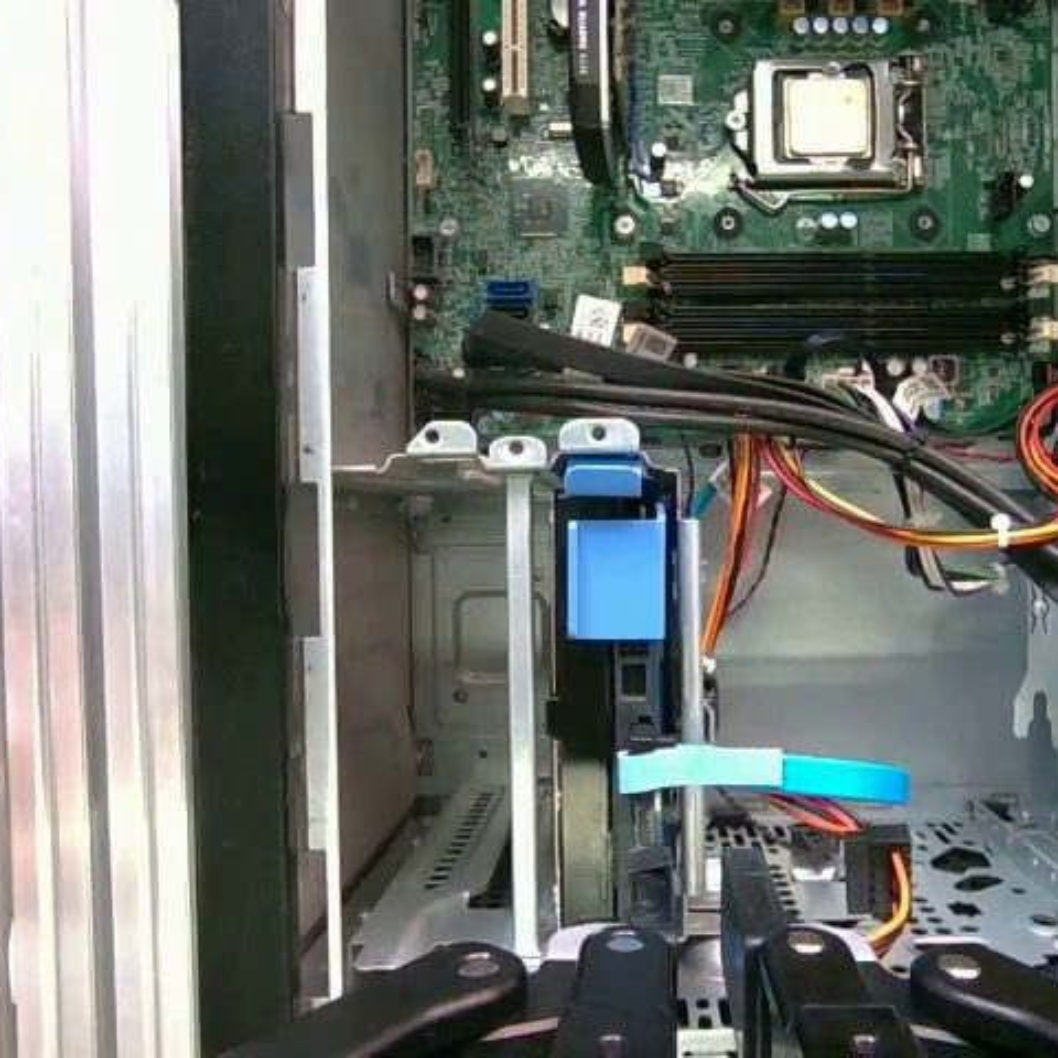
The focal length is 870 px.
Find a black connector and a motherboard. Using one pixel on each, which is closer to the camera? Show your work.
Black connector: pixel (869, 849), depth: about 20.3 cm
Motherboard: pixel (805, 188), depth: about 32.8 cm
Comparison: 20.3 < 32.8
Closer to the camera: black connector
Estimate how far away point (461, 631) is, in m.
0.344
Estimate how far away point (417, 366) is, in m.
0.314
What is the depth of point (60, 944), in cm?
35.0
